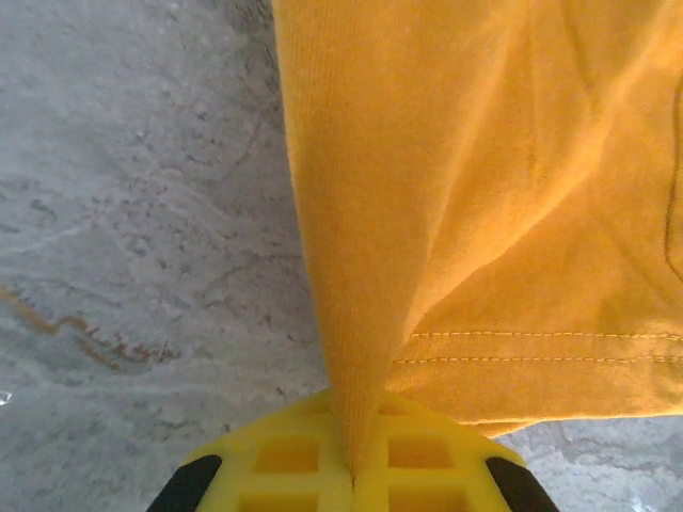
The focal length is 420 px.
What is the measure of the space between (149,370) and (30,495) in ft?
0.106

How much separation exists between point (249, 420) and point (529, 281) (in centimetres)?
7.8

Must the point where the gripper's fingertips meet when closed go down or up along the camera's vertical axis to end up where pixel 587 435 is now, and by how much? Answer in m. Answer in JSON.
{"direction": "down", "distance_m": 0.026}

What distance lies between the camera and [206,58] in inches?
2.96

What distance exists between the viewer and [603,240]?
115 mm

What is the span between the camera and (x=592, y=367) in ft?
0.390

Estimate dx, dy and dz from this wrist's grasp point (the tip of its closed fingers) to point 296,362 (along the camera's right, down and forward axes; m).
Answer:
(-0.013, -0.011, 0.003)

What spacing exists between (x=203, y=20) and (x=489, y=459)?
8.7 cm

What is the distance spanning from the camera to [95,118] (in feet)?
0.234

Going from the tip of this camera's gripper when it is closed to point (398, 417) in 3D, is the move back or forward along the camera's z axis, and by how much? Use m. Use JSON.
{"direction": "back", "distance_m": 0.017}

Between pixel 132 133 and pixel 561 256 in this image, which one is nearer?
pixel 132 133

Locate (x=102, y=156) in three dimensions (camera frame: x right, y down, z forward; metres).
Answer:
(-0.043, -0.018, 0.073)

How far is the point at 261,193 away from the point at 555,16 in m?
0.077

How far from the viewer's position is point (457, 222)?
0.309 ft

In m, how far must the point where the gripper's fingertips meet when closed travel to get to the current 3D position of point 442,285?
0.036

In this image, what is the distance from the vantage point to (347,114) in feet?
0.269

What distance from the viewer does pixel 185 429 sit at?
89mm

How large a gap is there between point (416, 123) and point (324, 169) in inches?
0.86

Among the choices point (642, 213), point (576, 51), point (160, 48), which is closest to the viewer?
point (160, 48)

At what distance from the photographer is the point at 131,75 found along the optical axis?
2.82 inches

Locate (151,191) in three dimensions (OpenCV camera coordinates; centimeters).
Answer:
(-3.6, -1.2, 7.7)

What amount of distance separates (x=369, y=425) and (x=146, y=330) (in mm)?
47

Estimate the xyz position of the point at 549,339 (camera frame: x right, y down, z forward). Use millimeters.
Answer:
(56, 23, 114)

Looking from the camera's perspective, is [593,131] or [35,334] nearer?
[35,334]

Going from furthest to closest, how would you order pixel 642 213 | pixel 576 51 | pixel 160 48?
pixel 642 213 > pixel 576 51 > pixel 160 48

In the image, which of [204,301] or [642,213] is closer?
[204,301]

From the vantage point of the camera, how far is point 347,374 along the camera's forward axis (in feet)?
0.258
